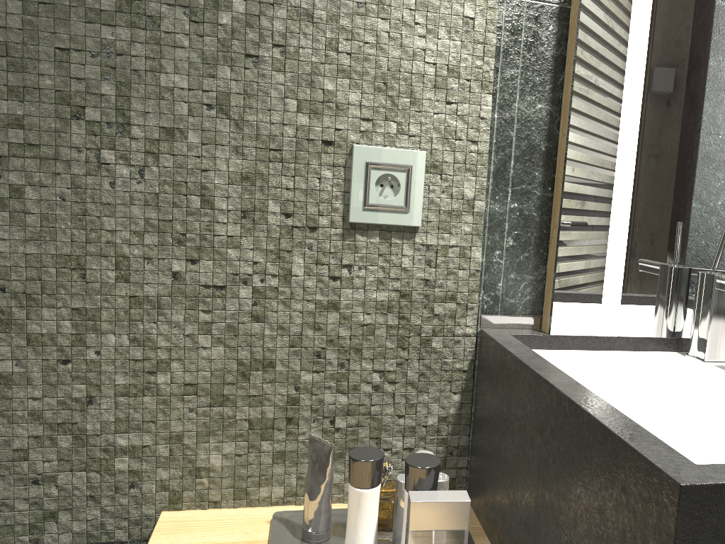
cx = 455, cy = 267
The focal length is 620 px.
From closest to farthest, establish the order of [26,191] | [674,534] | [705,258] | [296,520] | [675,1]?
1. [674,534]
2. [26,191]
3. [296,520]
4. [675,1]
5. [705,258]

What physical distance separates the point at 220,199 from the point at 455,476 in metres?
0.64

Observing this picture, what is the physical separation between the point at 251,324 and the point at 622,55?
0.78 metres

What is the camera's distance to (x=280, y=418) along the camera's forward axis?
41.5 inches

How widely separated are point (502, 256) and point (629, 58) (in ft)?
1.35

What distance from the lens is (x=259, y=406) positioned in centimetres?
104

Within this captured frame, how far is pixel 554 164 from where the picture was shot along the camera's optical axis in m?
1.12

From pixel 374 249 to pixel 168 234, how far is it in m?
0.32

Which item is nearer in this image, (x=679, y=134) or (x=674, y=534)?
(x=674, y=534)

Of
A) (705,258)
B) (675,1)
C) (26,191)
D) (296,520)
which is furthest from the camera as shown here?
(705,258)

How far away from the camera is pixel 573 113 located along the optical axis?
1067mm

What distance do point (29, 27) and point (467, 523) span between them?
0.95m

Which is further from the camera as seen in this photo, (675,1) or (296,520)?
(675,1)

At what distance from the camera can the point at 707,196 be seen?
1149mm

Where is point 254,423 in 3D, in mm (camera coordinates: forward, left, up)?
(1044, 339, -263)

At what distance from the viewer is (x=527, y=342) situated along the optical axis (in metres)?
1.10

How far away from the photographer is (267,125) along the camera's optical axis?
99cm

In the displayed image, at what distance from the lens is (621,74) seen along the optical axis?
1.08m

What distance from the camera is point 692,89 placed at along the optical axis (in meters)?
1.11

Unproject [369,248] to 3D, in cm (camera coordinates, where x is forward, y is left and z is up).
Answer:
(105, 15, 3)

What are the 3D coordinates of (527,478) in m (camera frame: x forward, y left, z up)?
(0.87, -0.10, -0.30)

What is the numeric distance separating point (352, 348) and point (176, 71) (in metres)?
0.52

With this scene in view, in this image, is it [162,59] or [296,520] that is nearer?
[162,59]
